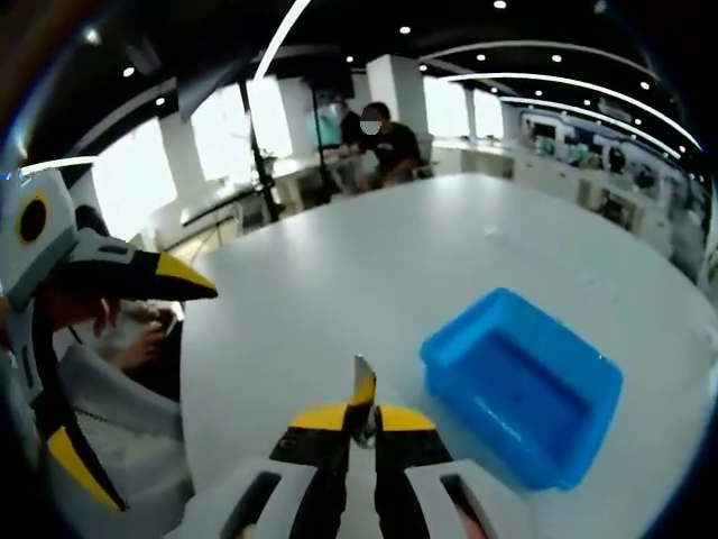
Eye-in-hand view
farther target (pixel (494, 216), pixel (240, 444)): Pixel (494, 216).
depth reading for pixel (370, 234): 46.0 cm.
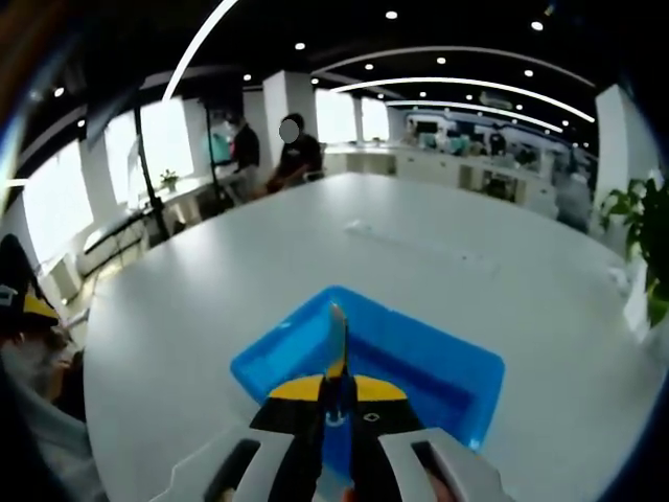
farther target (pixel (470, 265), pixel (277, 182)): Pixel (277, 182).
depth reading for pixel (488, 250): 34.5 cm.
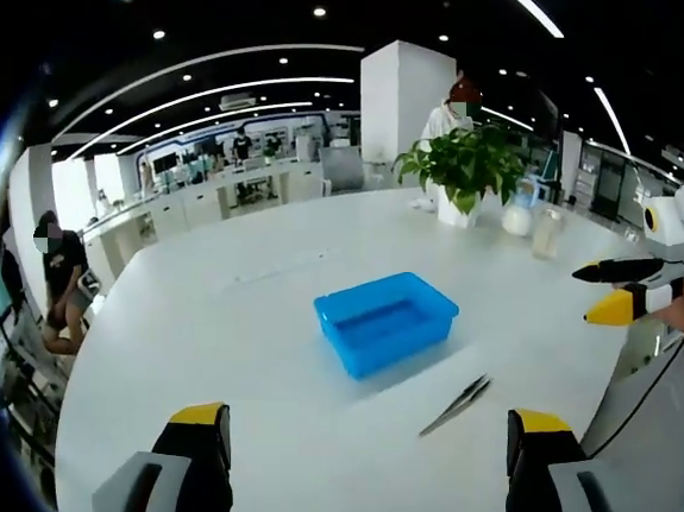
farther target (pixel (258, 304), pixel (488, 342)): Pixel (258, 304).
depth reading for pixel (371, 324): 36.6 cm.
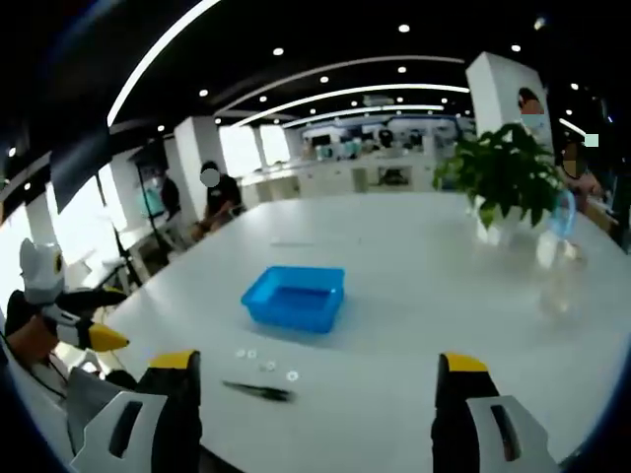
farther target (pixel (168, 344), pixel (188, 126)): Pixel (188, 126).
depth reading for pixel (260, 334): 33.8 cm.
